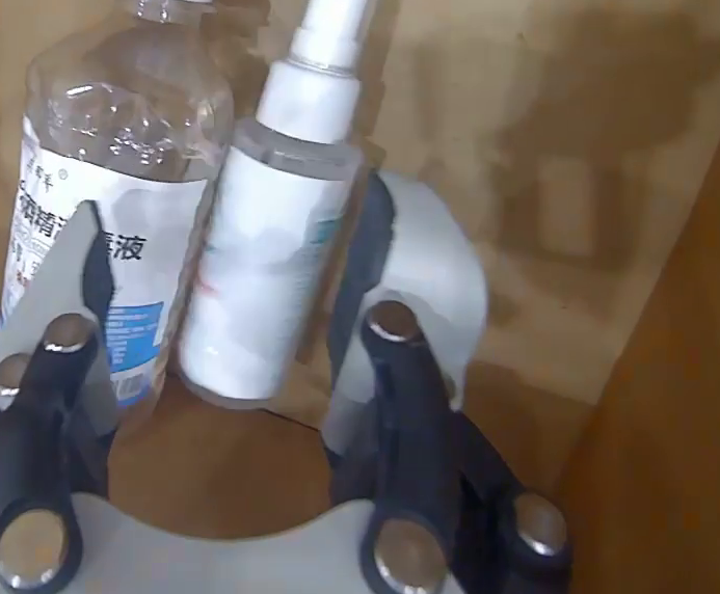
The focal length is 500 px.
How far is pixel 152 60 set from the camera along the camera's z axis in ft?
0.382

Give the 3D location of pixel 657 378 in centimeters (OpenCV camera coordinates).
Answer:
(8.1, 2.2, 16.5)

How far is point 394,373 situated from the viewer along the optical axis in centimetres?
8.4

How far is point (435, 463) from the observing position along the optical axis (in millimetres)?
76

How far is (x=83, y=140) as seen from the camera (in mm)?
115

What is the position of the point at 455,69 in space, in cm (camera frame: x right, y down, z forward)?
(2.9, -6.9, 15.5)

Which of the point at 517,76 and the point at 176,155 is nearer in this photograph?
the point at 176,155

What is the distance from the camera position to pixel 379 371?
0.281 ft

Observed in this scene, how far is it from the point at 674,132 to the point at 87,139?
0.545ft

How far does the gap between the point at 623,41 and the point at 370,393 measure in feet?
0.420

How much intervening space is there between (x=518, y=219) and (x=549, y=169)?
18 millimetres

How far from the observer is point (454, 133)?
0.539 feet

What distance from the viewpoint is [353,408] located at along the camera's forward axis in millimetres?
89

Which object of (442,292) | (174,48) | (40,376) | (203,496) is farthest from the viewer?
(203,496)

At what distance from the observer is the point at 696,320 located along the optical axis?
0.499ft

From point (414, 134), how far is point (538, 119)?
0.120 feet

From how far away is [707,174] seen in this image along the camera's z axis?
161 millimetres

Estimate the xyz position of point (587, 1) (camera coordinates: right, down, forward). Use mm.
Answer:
(63, -81, 143)

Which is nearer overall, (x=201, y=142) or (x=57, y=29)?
(x=201, y=142)

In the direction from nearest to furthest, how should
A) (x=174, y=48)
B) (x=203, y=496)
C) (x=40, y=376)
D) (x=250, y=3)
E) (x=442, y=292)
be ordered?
1. (x=40, y=376)
2. (x=442, y=292)
3. (x=174, y=48)
4. (x=250, y=3)
5. (x=203, y=496)

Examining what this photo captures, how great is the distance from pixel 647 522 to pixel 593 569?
28mm

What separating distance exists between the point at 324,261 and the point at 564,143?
8.1cm

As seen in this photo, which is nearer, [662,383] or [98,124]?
[98,124]
